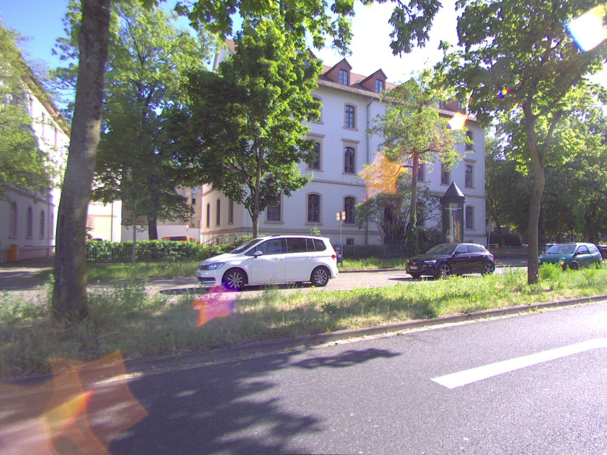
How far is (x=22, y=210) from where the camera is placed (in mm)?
27544

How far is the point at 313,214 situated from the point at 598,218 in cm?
3232

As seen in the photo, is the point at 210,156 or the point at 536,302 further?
the point at 210,156

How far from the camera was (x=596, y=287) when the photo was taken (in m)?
9.42

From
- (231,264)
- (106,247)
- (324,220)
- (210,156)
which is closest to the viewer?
(231,264)

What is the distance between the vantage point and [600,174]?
32.0 m

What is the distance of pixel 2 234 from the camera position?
23.9 metres

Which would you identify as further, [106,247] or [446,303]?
[106,247]

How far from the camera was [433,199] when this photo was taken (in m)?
30.0

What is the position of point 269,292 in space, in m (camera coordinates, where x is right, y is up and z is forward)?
(-0.64, -1.19, 7.15)

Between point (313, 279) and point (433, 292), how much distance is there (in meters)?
4.45

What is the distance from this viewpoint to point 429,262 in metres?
14.3

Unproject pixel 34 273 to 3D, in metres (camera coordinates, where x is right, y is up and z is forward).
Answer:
(-10.71, -1.76, 15.26)

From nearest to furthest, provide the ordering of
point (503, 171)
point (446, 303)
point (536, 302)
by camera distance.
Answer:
point (446, 303) → point (536, 302) → point (503, 171)

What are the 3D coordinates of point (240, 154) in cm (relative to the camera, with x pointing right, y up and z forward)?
(-291, 323, 1742)

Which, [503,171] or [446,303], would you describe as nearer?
[446,303]

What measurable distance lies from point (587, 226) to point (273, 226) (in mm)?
35391

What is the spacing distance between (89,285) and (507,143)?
9.63 meters

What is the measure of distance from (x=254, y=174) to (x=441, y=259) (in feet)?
31.6

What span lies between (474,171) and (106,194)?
117 ft

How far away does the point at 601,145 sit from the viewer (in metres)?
35.6

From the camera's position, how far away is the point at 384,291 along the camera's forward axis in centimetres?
811

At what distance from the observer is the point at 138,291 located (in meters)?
5.86
